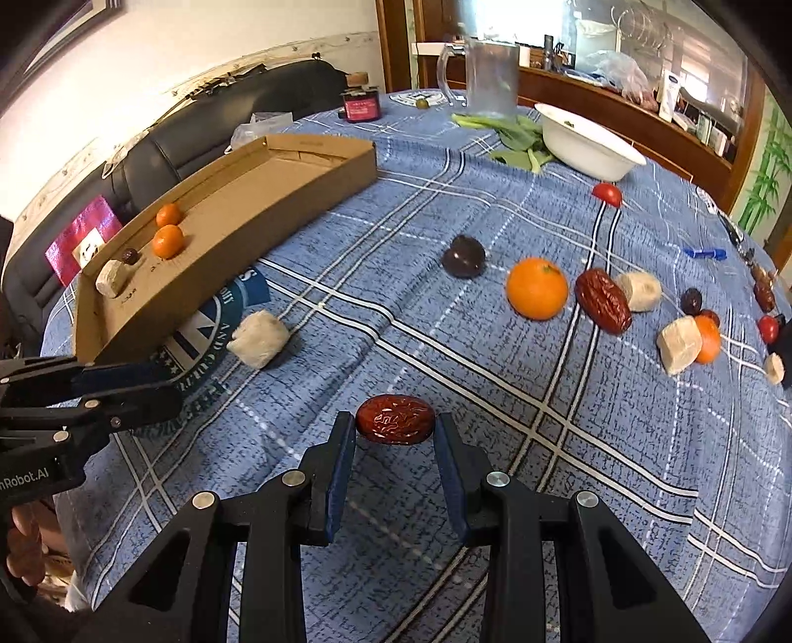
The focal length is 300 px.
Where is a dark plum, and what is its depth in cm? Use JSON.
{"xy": [463, 256], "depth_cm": 17.0}
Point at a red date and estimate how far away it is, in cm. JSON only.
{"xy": [394, 420], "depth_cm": 11.5}
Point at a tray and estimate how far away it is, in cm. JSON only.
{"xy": [237, 232], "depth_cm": 17.6}
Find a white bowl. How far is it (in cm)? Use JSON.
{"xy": [586, 144], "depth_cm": 21.8}
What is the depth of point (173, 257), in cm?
22.4
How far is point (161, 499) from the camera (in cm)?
10.9
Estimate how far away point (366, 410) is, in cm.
11.9
